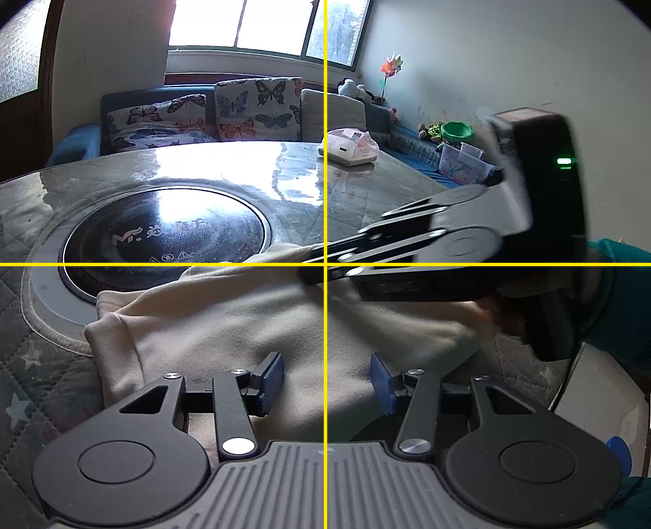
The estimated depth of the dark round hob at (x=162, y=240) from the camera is 27.2 centimetres.
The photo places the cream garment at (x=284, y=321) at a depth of 19.1 centimetres.
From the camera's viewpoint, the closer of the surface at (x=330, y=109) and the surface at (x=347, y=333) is the surface at (x=347, y=333).
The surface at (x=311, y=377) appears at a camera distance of 15.9 centimetres.
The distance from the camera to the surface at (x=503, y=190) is 16.8 centimetres.
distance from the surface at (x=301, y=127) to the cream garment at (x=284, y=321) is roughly 207.0 centimetres
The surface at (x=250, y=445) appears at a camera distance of 6.2 centimetres.
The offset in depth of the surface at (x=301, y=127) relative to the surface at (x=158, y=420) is 184.8 centimetres.
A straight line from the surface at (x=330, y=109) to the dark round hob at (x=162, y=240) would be 210.4 centimetres long.
